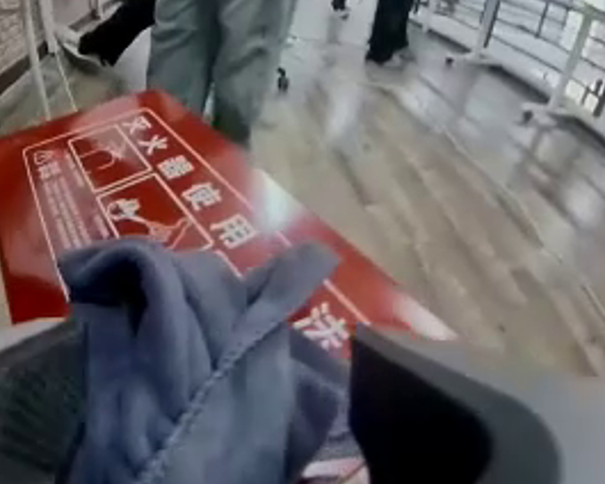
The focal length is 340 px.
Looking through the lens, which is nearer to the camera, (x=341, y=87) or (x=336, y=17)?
(x=341, y=87)

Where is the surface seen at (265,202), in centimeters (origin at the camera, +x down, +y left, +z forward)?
(-2.6, 2.4, 23.1)

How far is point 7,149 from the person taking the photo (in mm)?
224

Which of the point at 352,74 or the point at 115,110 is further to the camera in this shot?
the point at 352,74

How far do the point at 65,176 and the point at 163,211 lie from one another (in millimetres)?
91

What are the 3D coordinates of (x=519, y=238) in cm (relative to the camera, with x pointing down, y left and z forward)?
(1.6, -75.7, 118.7)

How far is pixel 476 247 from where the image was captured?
3.635ft

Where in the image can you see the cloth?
(176,396)

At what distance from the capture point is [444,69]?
2.456m

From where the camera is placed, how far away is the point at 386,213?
1.142 meters

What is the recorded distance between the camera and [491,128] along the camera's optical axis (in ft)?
5.913

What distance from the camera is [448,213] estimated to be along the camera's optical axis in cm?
120.2

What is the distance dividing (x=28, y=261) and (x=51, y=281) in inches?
0.98

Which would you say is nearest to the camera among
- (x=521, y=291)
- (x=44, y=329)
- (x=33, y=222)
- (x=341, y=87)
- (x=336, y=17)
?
(x=44, y=329)

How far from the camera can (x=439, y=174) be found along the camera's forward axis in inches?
53.95

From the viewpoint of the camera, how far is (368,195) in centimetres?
118.5

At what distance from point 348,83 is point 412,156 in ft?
2.489

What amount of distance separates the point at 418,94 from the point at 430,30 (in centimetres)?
233.9
